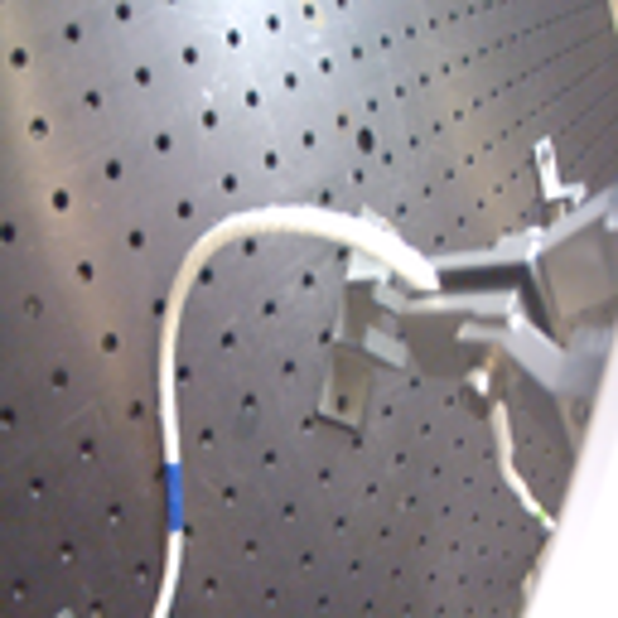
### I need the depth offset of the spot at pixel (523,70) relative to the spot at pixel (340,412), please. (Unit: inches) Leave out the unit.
4.4

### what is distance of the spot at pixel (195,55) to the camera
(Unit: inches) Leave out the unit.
9.0

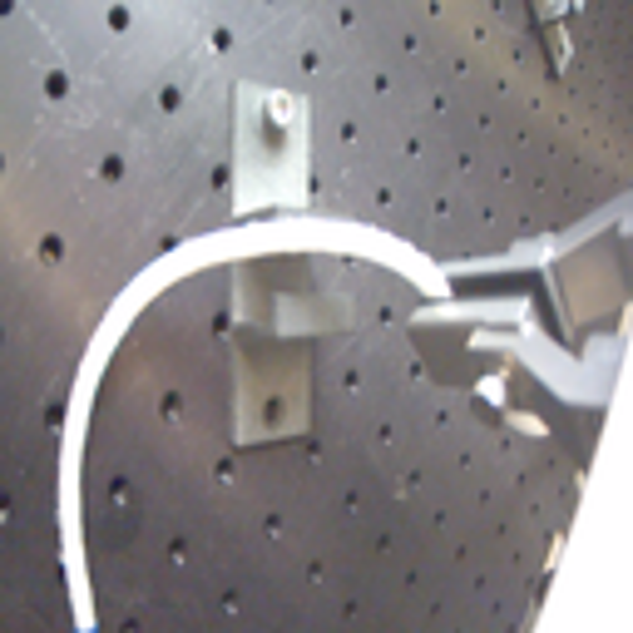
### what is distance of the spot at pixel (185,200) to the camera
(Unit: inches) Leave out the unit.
6.2

